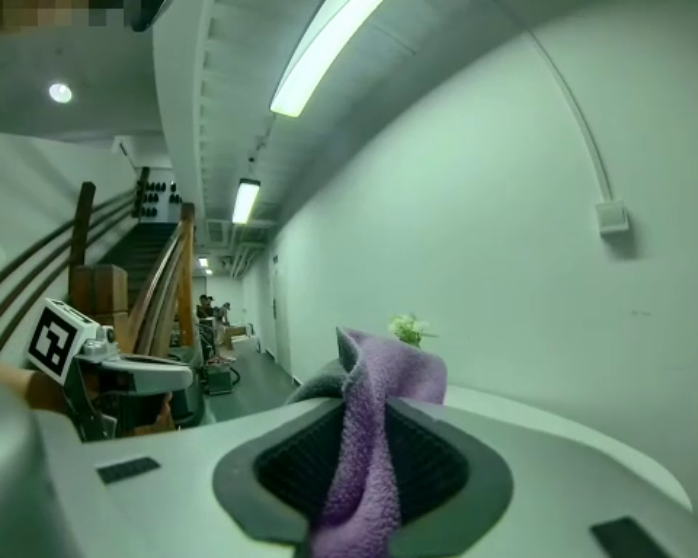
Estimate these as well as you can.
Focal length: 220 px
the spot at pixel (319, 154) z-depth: 208 centimeters
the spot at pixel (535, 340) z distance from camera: 56 centimeters
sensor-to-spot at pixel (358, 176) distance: 147 centimeters
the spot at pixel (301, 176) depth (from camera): 250 centimeters
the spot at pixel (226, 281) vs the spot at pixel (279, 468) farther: The spot at pixel (226, 281)
